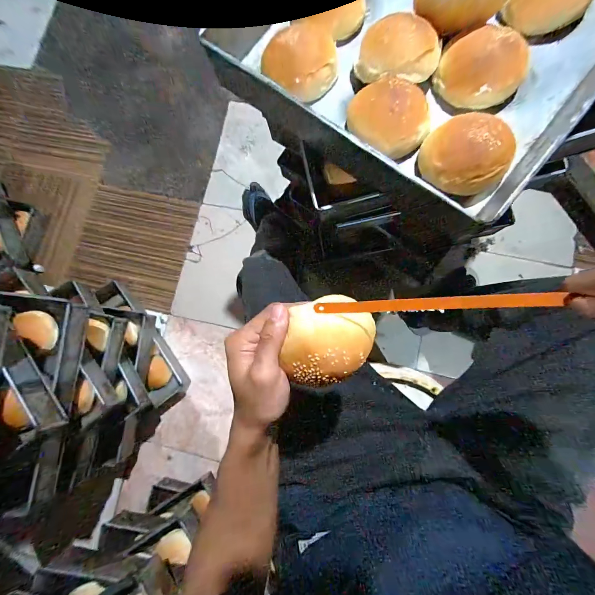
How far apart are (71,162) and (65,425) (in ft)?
3.341

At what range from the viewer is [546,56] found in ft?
1.181

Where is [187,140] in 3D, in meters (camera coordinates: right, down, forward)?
(-0.411, -0.586, 1.069)

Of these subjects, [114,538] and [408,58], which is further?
[114,538]

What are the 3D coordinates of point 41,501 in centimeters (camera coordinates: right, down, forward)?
(-49.9, 39.8, 55.8)

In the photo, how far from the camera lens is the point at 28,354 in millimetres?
548

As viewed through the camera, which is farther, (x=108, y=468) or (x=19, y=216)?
(x=19, y=216)

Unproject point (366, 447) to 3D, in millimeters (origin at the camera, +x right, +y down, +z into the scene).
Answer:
(100, 218, 417)

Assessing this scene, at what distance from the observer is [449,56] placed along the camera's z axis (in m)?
0.349

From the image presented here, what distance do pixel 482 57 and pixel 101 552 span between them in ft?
3.625

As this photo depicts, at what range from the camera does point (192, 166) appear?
3.597ft

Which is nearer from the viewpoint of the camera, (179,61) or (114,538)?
(114,538)

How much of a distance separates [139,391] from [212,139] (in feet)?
3.026

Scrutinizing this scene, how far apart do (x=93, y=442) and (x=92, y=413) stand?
0.078 metres

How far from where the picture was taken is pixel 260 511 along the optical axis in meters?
0.296

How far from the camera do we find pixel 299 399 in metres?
0.440

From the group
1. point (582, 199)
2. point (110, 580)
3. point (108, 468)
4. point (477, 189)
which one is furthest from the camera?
point (582, 199)

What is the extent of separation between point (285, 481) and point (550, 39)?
2.190 feet

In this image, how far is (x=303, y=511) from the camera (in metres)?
0.374

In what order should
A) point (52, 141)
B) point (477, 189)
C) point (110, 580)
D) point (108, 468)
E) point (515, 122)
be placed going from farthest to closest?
1. point (52, 141)
2. point (108, 468)
3. point (110, 580)
4. point (515, 122)
5. point (477, 189)

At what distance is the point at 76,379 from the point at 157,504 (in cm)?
44.3

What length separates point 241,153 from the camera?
1016mm

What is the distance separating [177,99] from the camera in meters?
1.026
